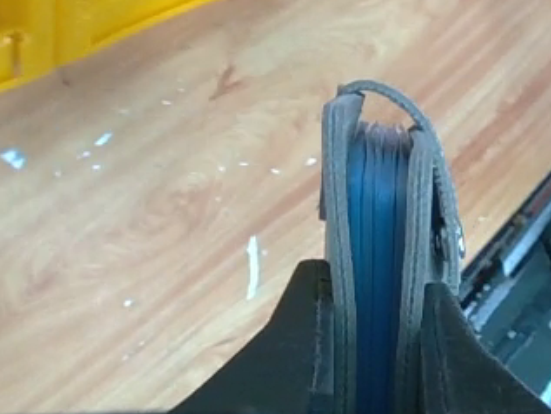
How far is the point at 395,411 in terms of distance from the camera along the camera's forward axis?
0.106 metres

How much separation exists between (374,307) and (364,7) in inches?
14.94

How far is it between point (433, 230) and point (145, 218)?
0.898 feet

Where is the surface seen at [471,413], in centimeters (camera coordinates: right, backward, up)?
(2.1, -7.9, -2.2)

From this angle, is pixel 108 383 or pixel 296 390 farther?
pixel 108 383

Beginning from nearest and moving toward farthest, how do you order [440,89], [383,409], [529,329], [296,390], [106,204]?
[296,390] < [383,409] < [106,204] < [440,89] < [529,329]

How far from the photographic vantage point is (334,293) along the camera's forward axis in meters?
0.113

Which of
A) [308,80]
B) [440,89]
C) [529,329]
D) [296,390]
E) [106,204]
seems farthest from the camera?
[529,329]

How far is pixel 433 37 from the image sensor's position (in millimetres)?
503

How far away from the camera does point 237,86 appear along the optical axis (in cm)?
41.0

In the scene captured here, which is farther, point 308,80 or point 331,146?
point 308,80

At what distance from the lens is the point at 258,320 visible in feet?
1.377

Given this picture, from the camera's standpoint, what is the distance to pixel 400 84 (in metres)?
0.484

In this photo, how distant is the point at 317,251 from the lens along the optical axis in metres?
0.444

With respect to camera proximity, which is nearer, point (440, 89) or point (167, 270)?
point (167, 270)

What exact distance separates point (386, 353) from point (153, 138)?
0.287m

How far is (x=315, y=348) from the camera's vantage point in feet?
0.330

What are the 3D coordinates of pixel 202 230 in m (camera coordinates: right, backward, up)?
(-0.036, -0.399, -0.012)

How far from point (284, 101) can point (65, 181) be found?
0.431 ft

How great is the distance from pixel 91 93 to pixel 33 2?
0.266 feet

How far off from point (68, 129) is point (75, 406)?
0.126 meters

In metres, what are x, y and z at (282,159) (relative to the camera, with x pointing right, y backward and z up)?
(0.005, -0.427, 0.027)

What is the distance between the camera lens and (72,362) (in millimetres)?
359
